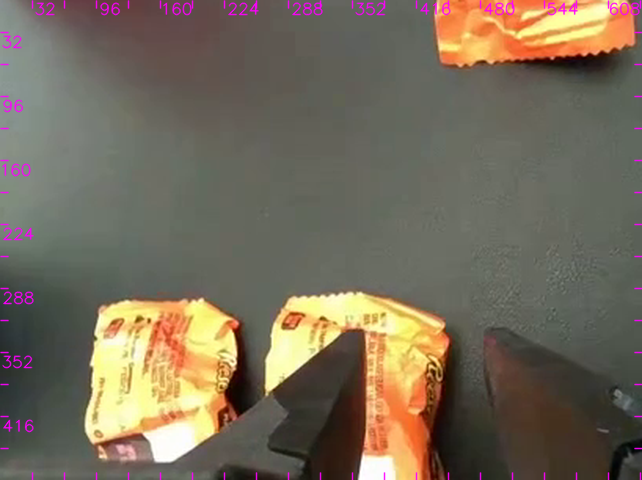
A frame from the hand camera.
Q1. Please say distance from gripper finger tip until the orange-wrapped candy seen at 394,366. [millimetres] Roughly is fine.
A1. 13 millimeters

